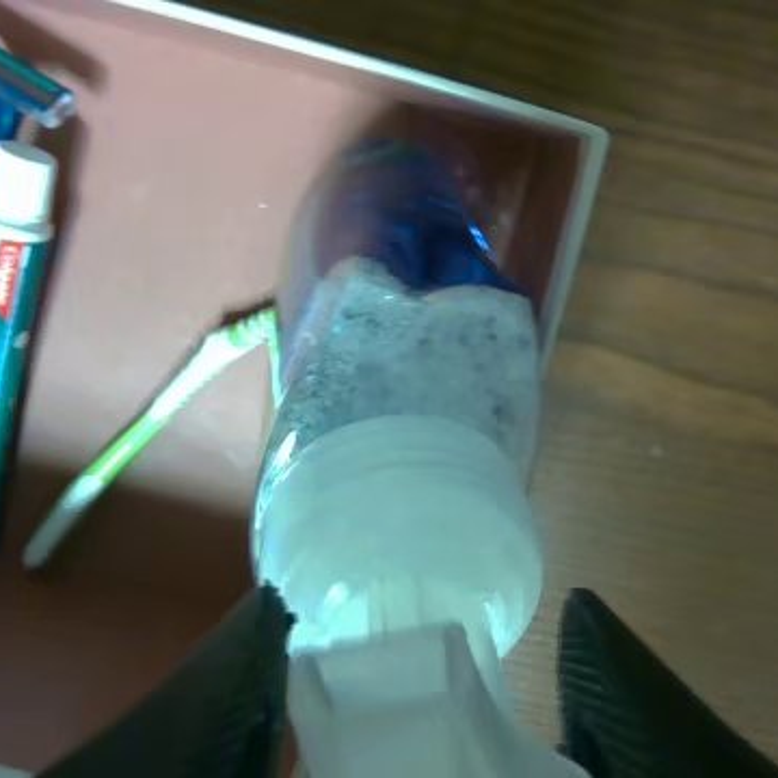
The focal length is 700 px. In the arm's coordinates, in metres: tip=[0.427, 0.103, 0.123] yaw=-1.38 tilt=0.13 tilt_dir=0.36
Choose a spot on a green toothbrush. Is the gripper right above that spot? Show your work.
Green toothbrush: pixel (251, 333)
Going straight down, the gripper lands at: (433, 377)
Gap right in the image ≈ -0.055 m
Gap up in the image ≈ 0.015 m
Image right, in the arm's axes = (cos(yaw), sin(yaw)) = (cos(-1.38), sin(-1.38)) = (0.190, -0.982)
Image up, in the arm's axes = (-sin(yaw), cos(yaw)) = (0.982, 0.190)
Move = gap right × image right + gap up × image up = -0.055 × (0.190, -0.982) + 0.015 × (0.982, 0.190) = (0.004, 0.057) m
New position = tip + move = (0.427, 0.103) + (0.004, 0.057) = (0.431, 0.160) m
Length of the move = √(0.004² + 0.057²) = 0.057 m
Lined up (within 0.02 m)? 0.057 ≥ 0.02, so no
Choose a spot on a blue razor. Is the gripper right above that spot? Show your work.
Blue razor: pixel (22, 89)
Going straight down, the gripper lands at: (433, 377)
Gap right in the image ≈ -0.106 m
Gap up in the image ≈ 0.082 m
Image right, in the arm's axes = (cos(yaw), sin(yaw)) = (cos(-1.38), sin(-1.38)) = (0.190, -0.982)
Image up, in the arm's axes = (-sin(yaw), cos(yaw)) = (0.982, 0.190)
Move = gap right × image right + gap up × image up = -0.106 × (0.190, -0.982) + 0.082 × (0.982, 0.190) = (0.060, 0.120) m
New position = tip + move = (0.427, 0.103) + (0.060, 0.120) = (0.487, 0.223) m
Length of the move = √(0.060² + 0.120²) = 0.134 m
Lined up (within 0.02 m)? 0.134 ≥ 0.02, so no
